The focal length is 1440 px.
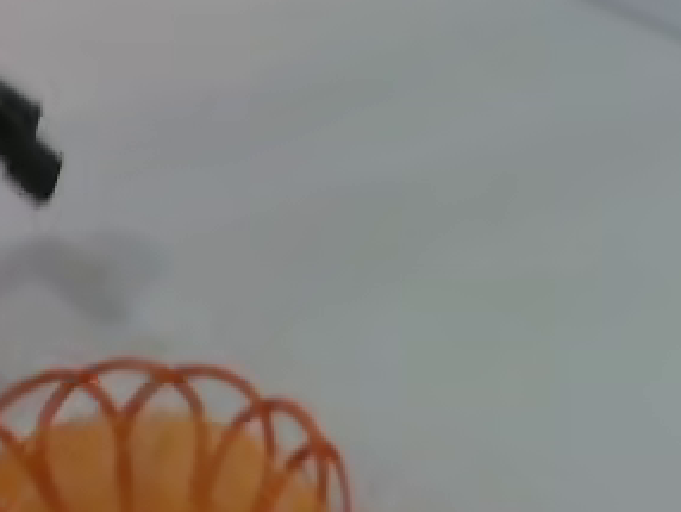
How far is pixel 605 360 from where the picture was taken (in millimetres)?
506

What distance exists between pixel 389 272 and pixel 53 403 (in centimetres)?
17.0

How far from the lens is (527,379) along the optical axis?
1.638 ft

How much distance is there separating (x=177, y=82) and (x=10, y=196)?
0.432 ft

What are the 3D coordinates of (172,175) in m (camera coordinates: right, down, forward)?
(-0.075, -0.036, 0.654)

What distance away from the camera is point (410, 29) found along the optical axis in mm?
788

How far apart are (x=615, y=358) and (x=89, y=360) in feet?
0.622

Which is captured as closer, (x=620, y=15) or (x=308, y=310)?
(x=308, y=310)

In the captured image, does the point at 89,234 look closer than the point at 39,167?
No

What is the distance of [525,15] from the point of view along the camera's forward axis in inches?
31.50

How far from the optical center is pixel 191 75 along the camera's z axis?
75.1 centimetres

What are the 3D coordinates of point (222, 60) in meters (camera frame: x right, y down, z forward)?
(-0.061, -0.101, 0.765)

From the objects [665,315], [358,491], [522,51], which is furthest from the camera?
[522,51]

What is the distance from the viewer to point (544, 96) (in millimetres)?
704

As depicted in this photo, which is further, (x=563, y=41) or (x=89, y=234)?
(x=563, y=41)

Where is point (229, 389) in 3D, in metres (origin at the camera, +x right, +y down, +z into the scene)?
(-0.039, 0.047, 0.504)

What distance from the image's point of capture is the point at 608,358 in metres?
0.508

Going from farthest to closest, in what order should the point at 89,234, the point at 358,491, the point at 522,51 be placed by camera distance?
the point at 522,51 > the point at 89,234 > the point at 358,491

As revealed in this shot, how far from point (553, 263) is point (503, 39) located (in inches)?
9.24

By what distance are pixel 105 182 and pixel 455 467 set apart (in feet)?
0.845

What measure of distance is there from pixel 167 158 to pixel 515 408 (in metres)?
0.249

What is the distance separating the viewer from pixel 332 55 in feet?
2.505

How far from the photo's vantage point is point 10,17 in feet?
2.739
